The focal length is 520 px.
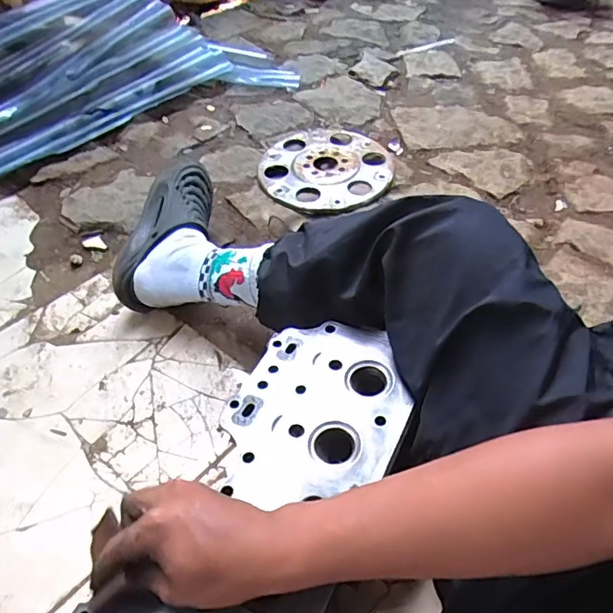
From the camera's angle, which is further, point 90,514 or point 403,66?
point 403,66

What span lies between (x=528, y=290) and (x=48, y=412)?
0.60 meters

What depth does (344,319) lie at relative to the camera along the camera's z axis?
23.14 inches

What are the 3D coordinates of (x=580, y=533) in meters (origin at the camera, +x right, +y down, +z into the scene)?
(0.170, 0.141, 0.314)

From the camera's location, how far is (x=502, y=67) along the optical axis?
1.40m

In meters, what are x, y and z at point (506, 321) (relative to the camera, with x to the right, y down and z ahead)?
(0.179, 0.014, 0.458)

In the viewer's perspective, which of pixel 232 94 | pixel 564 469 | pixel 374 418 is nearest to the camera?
pixel 564 469

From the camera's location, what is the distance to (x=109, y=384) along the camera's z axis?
0.72 metres

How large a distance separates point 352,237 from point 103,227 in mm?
550

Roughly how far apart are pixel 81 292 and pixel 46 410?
22.2 centimetres

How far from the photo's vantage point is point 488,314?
462mm

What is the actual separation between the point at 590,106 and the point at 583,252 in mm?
595

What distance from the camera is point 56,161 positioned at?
1.05 meters

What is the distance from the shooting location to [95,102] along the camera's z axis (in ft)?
3.72

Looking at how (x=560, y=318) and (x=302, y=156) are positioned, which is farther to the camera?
(x=302, y=156)

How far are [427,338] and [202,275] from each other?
34.7 centimetres

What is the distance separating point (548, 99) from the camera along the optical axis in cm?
129.2

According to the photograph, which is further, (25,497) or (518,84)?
(518,84)

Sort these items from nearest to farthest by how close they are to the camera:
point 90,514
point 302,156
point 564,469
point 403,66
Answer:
point 564,469
point 90,514
point 302,156
point 403,66

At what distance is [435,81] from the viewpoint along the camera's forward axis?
1323mm

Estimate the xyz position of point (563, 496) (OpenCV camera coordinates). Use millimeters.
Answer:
(162, 120, 319)

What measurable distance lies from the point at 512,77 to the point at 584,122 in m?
0.26

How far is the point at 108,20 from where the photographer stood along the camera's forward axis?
122.5cm
